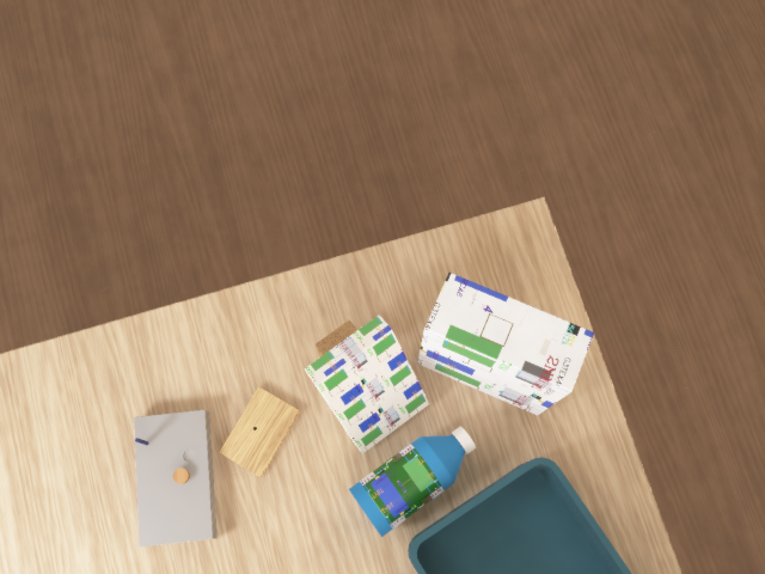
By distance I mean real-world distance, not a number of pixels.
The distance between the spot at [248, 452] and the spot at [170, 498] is 3.9 inches.
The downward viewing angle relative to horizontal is 75°.
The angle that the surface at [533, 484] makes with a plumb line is 90°.
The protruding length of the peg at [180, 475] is 0.4 inches.
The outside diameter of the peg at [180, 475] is 0.7 inches.
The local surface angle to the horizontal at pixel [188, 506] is 0°.
